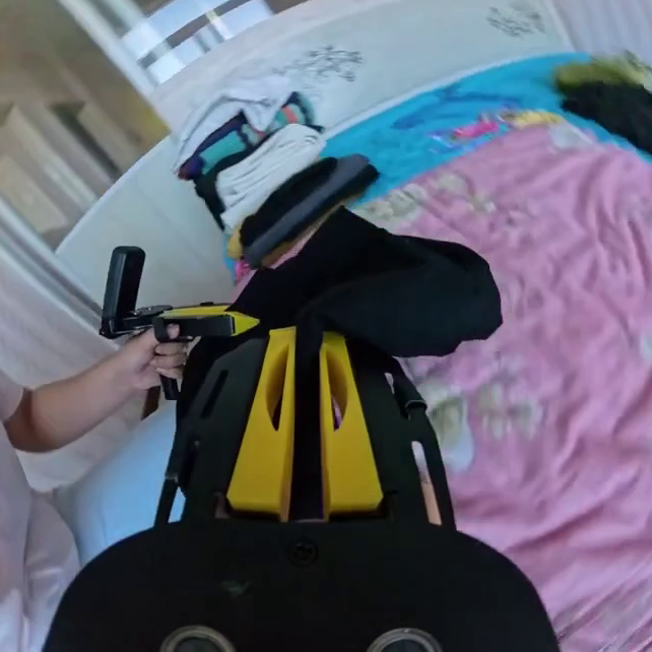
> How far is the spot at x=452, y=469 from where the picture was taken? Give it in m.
Looks like 0.242 m.
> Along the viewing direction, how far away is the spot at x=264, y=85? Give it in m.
It's about 0.553 m away.
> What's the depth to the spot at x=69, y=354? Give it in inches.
About 45.1 in.
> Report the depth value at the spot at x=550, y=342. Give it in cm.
Close to 26.1 cm.
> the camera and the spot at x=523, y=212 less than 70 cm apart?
Yes
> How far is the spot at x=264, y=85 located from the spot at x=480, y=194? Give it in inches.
Approximately 22.5 in.
